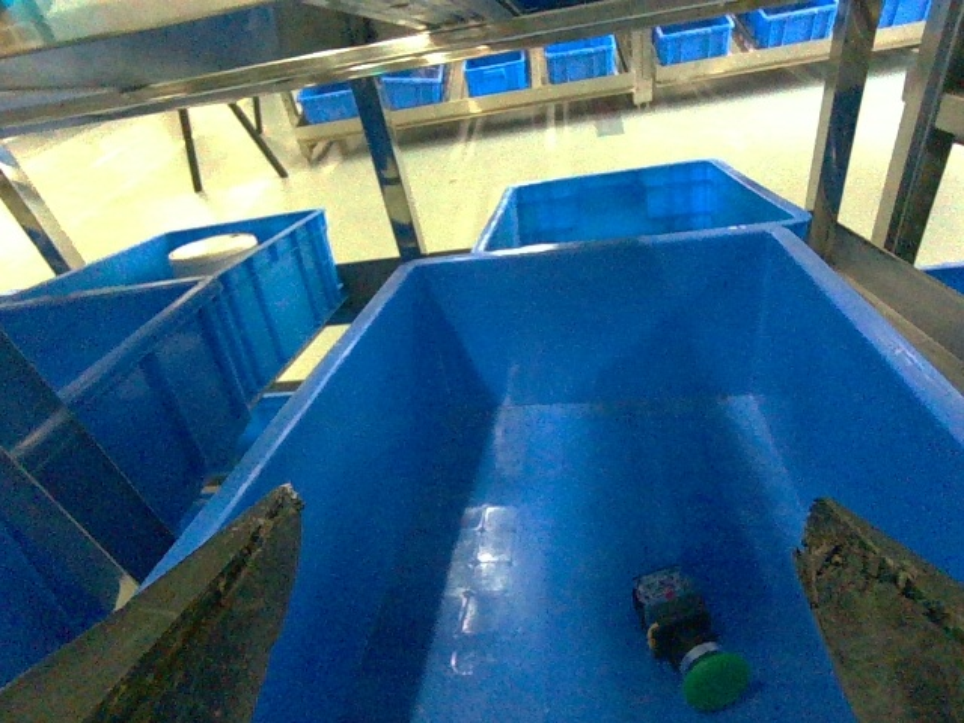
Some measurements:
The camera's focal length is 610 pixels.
Query: Along the gripper frame's vertical axis, how far is the green button at [693, 639] from where the gripper points (cm)?
Result: down: 23.2
Query: How far left or right should I steer the arm to line up with the green button at [693, 639] (cm)?
Result: right: 10.2
Query: fingertips to the green button at [693, 639], forward component along the tool axis only (cm)? Digits only.
Result: 14.6
